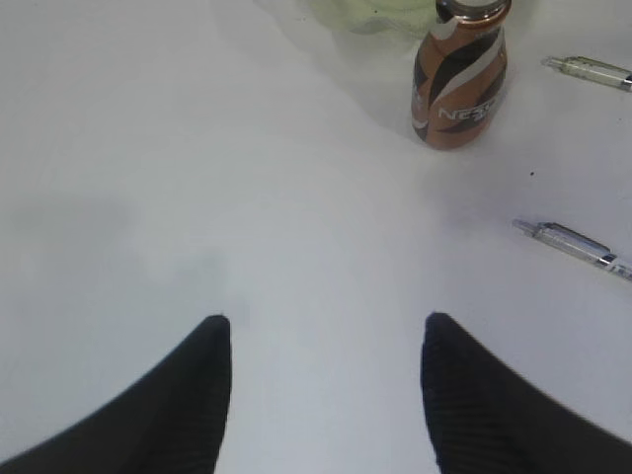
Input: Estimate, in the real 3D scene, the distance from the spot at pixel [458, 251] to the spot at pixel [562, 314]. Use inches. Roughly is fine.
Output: It comes to 3 in.
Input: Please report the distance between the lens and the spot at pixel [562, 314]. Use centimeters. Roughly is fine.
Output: 33 cm or so.
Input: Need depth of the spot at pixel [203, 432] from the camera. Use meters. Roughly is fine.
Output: About 0.10 m.
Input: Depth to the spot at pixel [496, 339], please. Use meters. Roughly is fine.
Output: It's roughly 0.33 m from the lens.
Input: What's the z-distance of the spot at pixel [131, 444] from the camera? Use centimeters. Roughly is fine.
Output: I'd say 7 cm.
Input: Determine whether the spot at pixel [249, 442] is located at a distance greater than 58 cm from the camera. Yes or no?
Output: No
